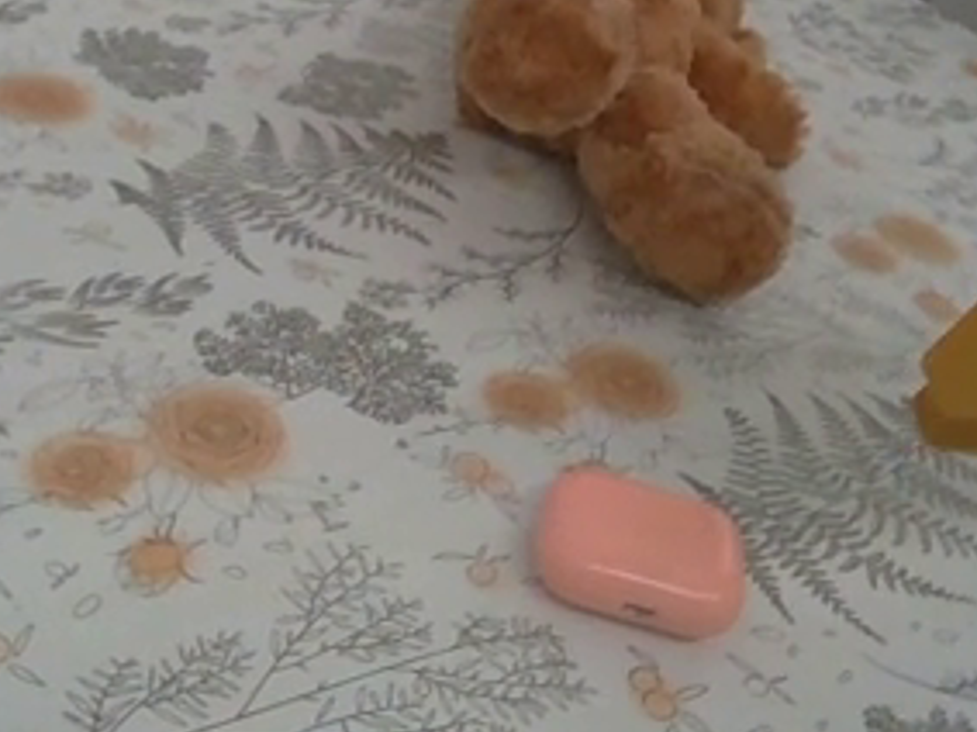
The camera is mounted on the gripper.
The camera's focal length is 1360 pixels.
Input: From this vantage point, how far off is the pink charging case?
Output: Roughly 371 mm.
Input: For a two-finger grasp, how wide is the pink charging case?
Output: Roughly 39 mm.
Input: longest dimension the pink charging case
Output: Roughly 59 mm.
